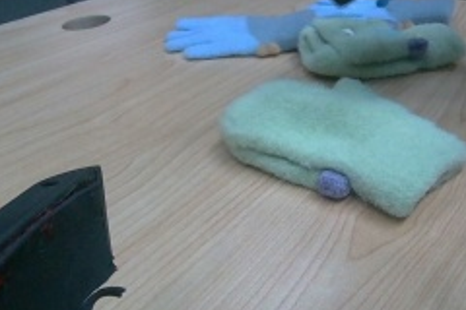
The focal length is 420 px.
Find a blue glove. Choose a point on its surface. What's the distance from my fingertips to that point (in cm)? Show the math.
Where the fingertips would meet: pixel (307, 198), depth ~ 11.4 cm
Blue glove: pixel (210, 37), depth ~ 35.8 cm
Ahead = object depth - fingertip depth = 35.8 - 11.4 = 24.4 cm
Right of the fingertips ~ -6.2 cm
Down from the fingertips ~ -12.1 cm
Distance = sqrt(ahead**2 + right**2 + down**2) = sqrt(24.4**2 + (-6.2)**2 + (-12.1)**2) = 27.9 cm
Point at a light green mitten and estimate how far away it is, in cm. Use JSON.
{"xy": [327, 136], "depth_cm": 20.4}
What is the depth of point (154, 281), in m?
0.162
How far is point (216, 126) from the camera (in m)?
0.254
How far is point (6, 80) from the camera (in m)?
0.331
